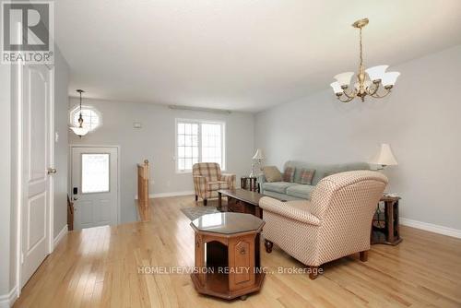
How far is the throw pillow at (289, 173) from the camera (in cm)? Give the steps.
Edges: (288, 166), (288, 182)
Actual size ≈ 36.7 cm
Apparent size = 182 - 166 = 16 px
Focal length ≈ 220 px
Depth = focal length · actual size / apparent size = 220 · 36.7 / 16 = 504.6 cm
